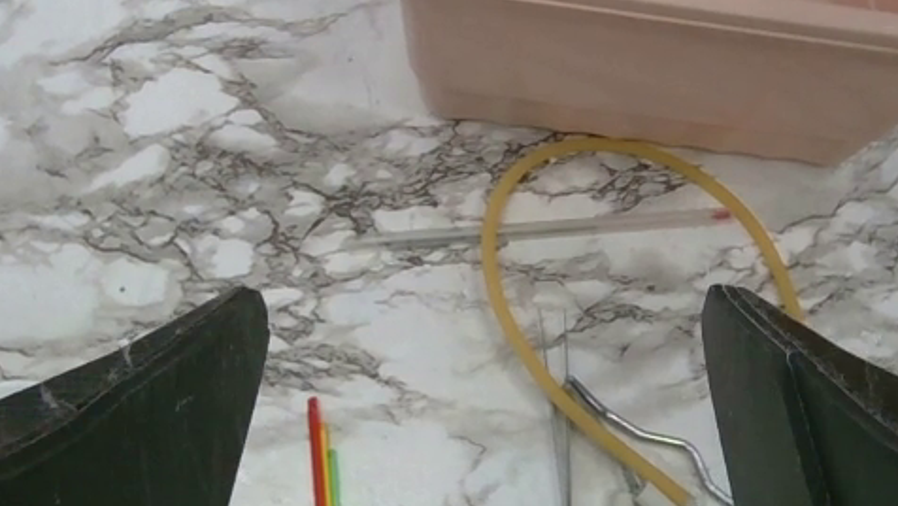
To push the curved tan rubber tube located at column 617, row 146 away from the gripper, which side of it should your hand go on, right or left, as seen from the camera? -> left
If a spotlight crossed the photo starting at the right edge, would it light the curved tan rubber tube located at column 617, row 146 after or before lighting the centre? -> before
